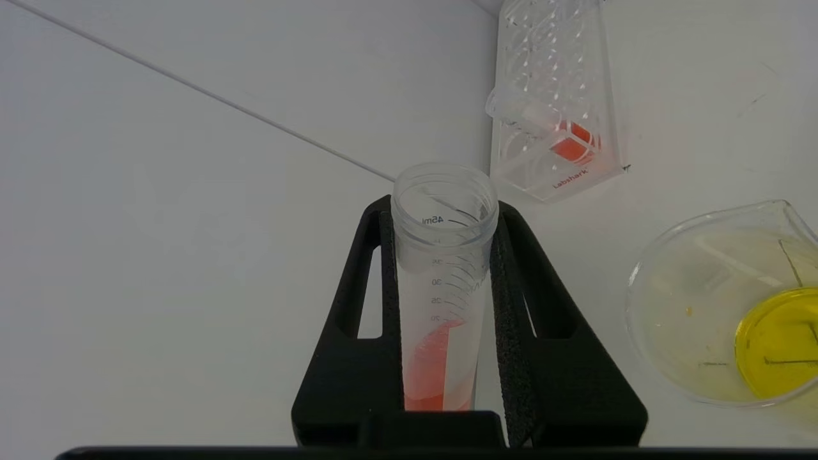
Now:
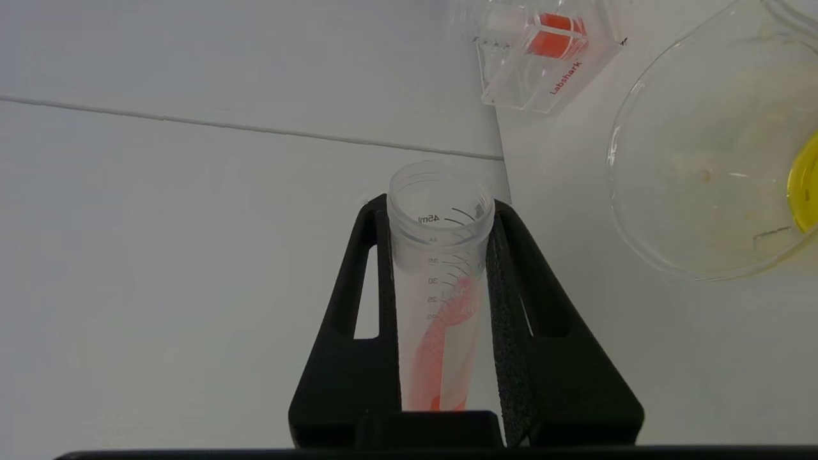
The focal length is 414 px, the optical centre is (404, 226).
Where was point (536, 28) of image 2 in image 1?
[566, 134]
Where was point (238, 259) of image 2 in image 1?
[224, 250]
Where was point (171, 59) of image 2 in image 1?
[210, 30]
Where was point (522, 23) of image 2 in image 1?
[553, 124]
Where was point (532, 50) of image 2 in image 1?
[554, 148]
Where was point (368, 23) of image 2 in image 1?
[400, 61]
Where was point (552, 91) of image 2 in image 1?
[555, 185]
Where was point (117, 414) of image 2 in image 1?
[55, 382]
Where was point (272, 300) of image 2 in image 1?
[248, 300]
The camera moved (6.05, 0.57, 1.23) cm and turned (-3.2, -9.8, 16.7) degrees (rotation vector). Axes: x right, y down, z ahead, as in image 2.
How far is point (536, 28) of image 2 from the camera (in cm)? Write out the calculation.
Match in image 1: (566, 134)
Lens distortion: small
Corrected for the turn = (566, 134) rotated by (3.2, 9.8, -16.7) degrees = (616, 43)
Parallax in x = 616 − 536 = 80 px
Pixels from centre = 616 − 404 = 212 px
Depth = (focal length × move right − pixels from centre × move ahead) ÷ parallax = (414 × 6.05 − 212 × 1.23) ÷ 80 = (2504.7 − 260.76) ÷ 80 = 2243.94 ÷ 80 = 28.0 cm
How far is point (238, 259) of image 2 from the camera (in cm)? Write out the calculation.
Match in image 1: (224, 250)
Lens distortion: small
Corrected for the turn = (224, 250) rotated by (3.2, 9.8, -16.7) degrees = (313, 264)
Parallax in x = 313 − 238 = 75 px
Pixels from centre = 313 − 404 = -91 px
Depth = (focal length × move right − pixels from centre × move ahead) ÷ parallax = (414 × 6.05 − (-91) × 1.23) ÷ 75 = (2504.7 − (-111.93)) ÷ 75 = 2616.63 ÷ 75 = 34.9 cm
